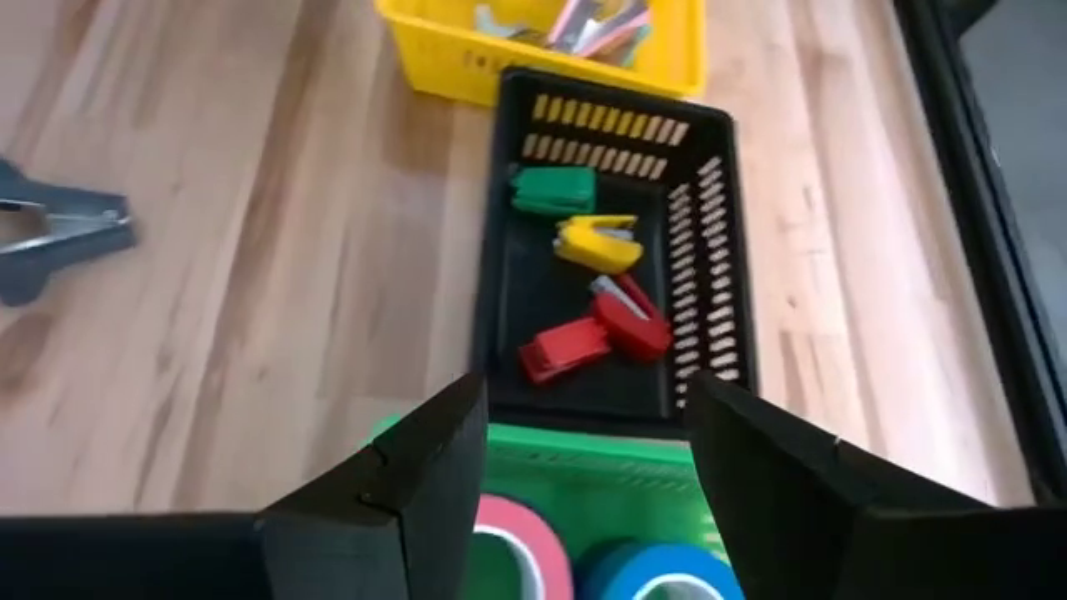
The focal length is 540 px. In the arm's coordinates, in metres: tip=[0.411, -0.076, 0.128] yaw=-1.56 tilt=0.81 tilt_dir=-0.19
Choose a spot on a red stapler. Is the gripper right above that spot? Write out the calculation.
Red stapler: pixel (627, 315)
Spot straight below the gripper: (526, 453)
Gap right in the image ≈ 0.052 m
Gap up in the image ≈ 0.067 m
Image right, in the arm's axes = (cos(yaw), sin(yaw)) = (cos(-1.56), sin(-1.56)) = (0.011, -1.000)
Image up, in the arm's axes = (-sin(yaw), cos(yaw)) = (1.000, 0.011)
Move = gap right × image right + gap up × image up = 0.052 × (0.011, -1.000) + 0.067 × (1.000, 0.011) = (0.068, -0.051) m
New position = tip + move = (0.411, -0.076) + (0.068, -0.051) = (0.479, -0.127) m
Length of the move = √(0.068² + (-0.051)²) = 0.085 m
Lined up (within 0.02 m)? 0.085 ≥ 0.02, so no
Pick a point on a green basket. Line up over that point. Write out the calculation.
Green basket: pixel (612, 489)
Spot straight below the gripper: (526, 453)
Gap right in the image ≈ 0.048 m
Gap up in the image ≈ -0.006 m
Image right, in the arm's axes = (cos(yaw), sin(yaw)) = (cos(-1.56), sin(-1.56)) = (0.011, -1.000)
Image up, in the arm's axes = (-sin(yaw), cos(yaw)) = (1.000, 0.011)
Move = gap right × image right + gap up × image up = 0.048 × (0.011, -1.000) + (-0.006) × (1.000, 0.011) = (-0.005, -0.048) m
New position = tip + move = (0.411, -0.076) + (-0.005, -0.048) = (0.406, -0.124) m
Length of the move = √((-0.005)² + (-0.048)²) = 0.048 m
Already lined up (within 0.02 m)? 0.048 ≥ 0.02, so no
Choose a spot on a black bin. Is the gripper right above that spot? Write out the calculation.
Black bin: pixel (654, 142)
Spot straight below the gripper: (526, 453)
Gap right in the image ≈ 0.065 m
Gap up in the image ≈ 0.153 m
Image right, in the arm's axes = (cos(yaw), sin(yaw)) = (cos(-1.56), sin(-1.56)) = (0.011, -1.000)
Image up, in the arm's axes = (-sin(yaw), cos(yaw)) = (1.000, 0.011)
Move = gap right × image right + gap up × image up = 0.065 × (0.011, -1.000) + 0.153 × (1.000, 0.011) = (0.154, -0.063) m
New position = tip + move = (0.411, -0.076) + (0.154, -0.063) = (0.565, -0.139) m
Length of the move = √(0.154² + (-0.063)²) = 0.166 m
Lined up (within 0.02 m)? 0.166 ≥ 0.02, so no
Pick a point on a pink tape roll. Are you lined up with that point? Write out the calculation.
Pink tape roll: pixel (505, 522)
Spot straight below the gripper: (526, 453)
Gap right in the image ≈ -0.005 m
Gap up in the image ≈ -0.021 m
Image right, in the arm's axes = (cos(yaw), sin(yaw)) = (cos(-1.56), sin(-1.56)) = (0.011, -1.000)
Image up, in the arm's axes = (-sin(yaw), cos(yaw)) = (1.000, 0.011)
Move = gap right × image right + gap up × image up = -0.005 × (0.011, -1.000) + (-0.021) × (1.000, 0.011) = (-0.021, 0.005) m
New position = tip + move = (0.411, -0.076) + (-0.021, 0.005) = (0.390, -0.071) m
Length of the move = √((-0.021)² + 0.005²) = 0.022 m
Lined up (within 0.02 m)? 0.022 ≥ 0.02, so no
